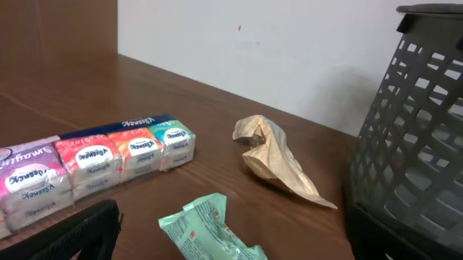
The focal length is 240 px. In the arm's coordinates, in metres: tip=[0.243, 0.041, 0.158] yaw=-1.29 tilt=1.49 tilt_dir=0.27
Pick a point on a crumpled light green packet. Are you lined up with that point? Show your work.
Crumpled light green packet: at (210, 231)
Going straight down, the gripper lands: below the image
Error right in the image ≈ 0.009 m
Error up in the image ≈ 0.081 m
Image right, in the arm's axes = (cos(yaw), sin(yaw)) = (cos(-1.29), sin(-1.29)) = (0.277, -0.961)
Image up, in the arm's axes = (-sin(yaw), cos(yaw)) = (0.961, 0.277)
Move = error right × image right + error up × image up = 0.009 × (0.277, -0.961) + 0.081 × (0.961, 0.277) = (0.080, 0.014) m
New position = tip + move = (0.243, 0.041) + (0.080, 0.014) = (0.323, 0.055) m
Distance to move = √(0.080² + 0.014²) = 0.081 m
Lined up (within 0.02 m)? 0.081 ≥ 0.02, so no
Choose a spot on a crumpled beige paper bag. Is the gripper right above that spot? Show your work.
Crumpled beige paper bag: at (275, 159)
Going straight down, the gripper lands: below the image
Error right in the image ≈ 0.094 m
Error up in the image ≈ 0.217 m
Image right, in the arm's axes = (cos(yaw), sin(yaw)) = (cos(-1.29), sin(-1.29)) = (0.277, -0.961)
Image up, in the arm's axes = (-sin(yaw), cos(yaw)) = (0.961, 0.277)
Move = error right × image right + error up × image up = 0.094 × (0.277, -0.961) + 0.217 × (0.961, 0.277) = (0.235, -0.030) m
New position = tip + move = (0.243, 0.041) + (0.235, -0.030) = (0.478, 0.011) m
Distance to move = √(0.235² + (-0.030)²) = 0.237 m
Lined up (within 0.02 m)? 0.237 ≥ 0.02, so no
